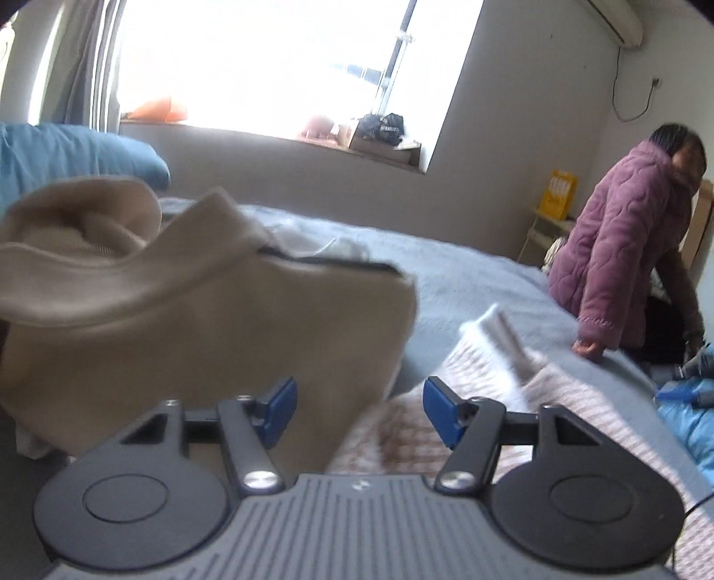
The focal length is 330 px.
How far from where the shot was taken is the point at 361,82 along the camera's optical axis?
1.682m

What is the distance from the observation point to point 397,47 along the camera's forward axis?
63.41 inches

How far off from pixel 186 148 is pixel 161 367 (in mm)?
1307

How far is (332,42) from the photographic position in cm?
151.7

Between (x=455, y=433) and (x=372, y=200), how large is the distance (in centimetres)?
144.7

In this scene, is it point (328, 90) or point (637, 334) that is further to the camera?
point (328, 90)

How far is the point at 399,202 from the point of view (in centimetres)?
149.4

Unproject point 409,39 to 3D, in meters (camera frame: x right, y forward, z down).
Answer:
(0.298, 1.591, -1.673)

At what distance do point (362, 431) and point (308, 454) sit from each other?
4.0cm

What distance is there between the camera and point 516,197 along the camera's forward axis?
1608mm

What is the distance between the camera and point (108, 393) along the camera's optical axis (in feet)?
0.486

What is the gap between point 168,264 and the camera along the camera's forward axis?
7.16 inches

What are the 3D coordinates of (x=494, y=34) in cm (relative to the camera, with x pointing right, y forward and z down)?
(67.9, 119.0, -139.9)

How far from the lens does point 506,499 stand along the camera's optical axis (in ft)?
0.173

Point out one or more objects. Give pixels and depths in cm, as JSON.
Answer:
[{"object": "purple coat", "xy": [620, 259], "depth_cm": 54.6}, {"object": "tan garment", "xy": [201, 321], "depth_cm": 19.1}]

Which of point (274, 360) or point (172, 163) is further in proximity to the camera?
point (172, 163)

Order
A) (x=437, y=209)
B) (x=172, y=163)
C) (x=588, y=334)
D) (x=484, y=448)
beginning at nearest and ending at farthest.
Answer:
1. (x=484, y=448)
2. (x=588, y=334)
3. (x=172, y=163)
4. (x=437, y=209)

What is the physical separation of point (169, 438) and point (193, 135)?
1417mm
